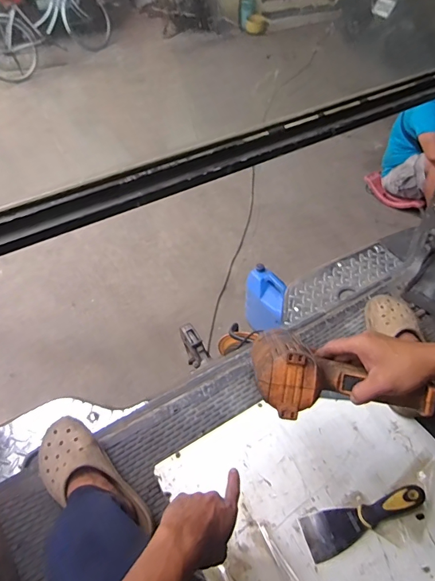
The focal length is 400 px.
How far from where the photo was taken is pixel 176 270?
2383 mm

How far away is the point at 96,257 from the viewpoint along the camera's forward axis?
251.5 cm

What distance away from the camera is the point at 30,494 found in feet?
2.237

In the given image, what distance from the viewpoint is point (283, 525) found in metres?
0.646

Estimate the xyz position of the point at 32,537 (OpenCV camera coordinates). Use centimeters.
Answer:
(-29.6, 39.5, 63.7)

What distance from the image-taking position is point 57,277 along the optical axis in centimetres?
238.8

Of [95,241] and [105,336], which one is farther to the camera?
[95,241]

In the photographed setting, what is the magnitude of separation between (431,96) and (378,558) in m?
0.700

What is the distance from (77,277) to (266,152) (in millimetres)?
2084

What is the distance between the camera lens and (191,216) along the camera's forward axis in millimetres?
2779

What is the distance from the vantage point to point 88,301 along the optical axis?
7.254 ft

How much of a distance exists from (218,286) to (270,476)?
1590 mm

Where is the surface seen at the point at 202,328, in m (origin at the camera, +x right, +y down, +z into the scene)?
(-0.077, 0.194, 2.051)

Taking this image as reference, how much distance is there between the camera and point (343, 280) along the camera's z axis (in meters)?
1.194

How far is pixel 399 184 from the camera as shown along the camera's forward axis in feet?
8.667

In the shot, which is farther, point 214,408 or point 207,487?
point 214,408

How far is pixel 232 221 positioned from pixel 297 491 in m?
2.179

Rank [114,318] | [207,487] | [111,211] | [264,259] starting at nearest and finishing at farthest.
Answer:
[111,211], [207,487], [114,318], [264,259]

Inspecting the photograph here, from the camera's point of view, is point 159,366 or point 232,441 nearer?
point 232,441

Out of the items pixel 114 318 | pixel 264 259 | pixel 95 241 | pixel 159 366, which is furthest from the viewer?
pixel 95 241

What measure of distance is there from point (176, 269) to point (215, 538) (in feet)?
6.676

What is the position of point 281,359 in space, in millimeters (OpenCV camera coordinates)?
(68, 74, 427)

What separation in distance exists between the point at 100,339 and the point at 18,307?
582 mm
